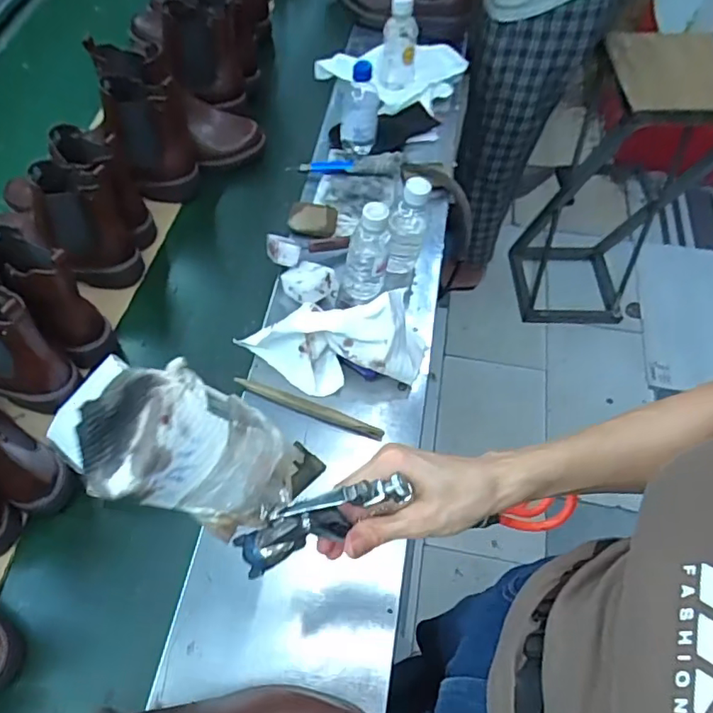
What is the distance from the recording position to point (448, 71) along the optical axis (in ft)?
3.738

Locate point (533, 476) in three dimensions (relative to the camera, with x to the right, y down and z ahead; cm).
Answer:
(11.6, 8.2, 36.7)

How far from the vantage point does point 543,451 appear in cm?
38.3

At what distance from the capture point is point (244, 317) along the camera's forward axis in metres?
0.828

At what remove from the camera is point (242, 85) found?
42.85 inches

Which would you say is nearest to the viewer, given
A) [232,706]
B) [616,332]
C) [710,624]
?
[710,624]

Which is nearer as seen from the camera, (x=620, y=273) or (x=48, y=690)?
(x=48, y=690)

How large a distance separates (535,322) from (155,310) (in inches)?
55.00

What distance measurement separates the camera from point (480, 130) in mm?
1441

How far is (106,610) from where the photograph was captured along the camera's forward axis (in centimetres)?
54.3

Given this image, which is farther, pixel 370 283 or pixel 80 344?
pixel 370 283

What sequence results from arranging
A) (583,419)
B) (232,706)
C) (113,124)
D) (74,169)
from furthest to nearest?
(583,419) > (113,124) > (74,169) > (232,706)

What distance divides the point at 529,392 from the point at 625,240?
2.259ft

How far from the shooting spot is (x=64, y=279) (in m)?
0.620

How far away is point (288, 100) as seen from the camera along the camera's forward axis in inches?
45.35

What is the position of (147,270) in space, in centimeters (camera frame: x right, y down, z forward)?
(-33.4, -13.2, 84.7)

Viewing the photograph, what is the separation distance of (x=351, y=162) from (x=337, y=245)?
6.87 inches

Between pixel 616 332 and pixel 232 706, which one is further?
pixel 616 332

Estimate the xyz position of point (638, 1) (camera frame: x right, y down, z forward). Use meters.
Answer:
(0.981, -1.235, 2.283)

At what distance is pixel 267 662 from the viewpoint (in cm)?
51.2

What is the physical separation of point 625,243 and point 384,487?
2063mm

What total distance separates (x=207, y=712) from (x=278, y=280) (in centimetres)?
55.8

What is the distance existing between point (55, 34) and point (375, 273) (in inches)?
38.45
